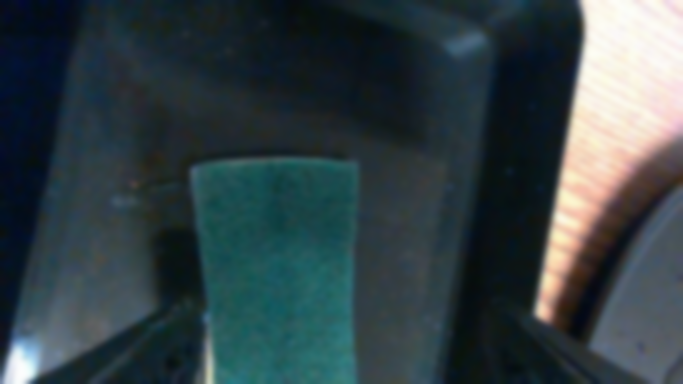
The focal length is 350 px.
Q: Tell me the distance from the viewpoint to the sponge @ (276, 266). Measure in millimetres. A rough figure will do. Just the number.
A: 129
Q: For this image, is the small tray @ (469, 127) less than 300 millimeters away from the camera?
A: Yes
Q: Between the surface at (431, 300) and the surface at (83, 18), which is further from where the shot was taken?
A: surface at (431, 300)
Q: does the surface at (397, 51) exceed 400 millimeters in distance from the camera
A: No
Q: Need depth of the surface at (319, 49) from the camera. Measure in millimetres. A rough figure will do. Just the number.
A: 147
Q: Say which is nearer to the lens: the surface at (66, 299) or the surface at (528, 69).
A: surface at (66, 299)
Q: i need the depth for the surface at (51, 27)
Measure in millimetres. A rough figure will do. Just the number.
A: 115
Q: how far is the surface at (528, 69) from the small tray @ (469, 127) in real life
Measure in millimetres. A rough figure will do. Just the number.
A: 35
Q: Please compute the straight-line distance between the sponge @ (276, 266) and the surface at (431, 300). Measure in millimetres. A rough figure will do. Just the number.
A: 80
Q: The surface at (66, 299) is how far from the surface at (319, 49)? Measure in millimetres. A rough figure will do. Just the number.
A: 136
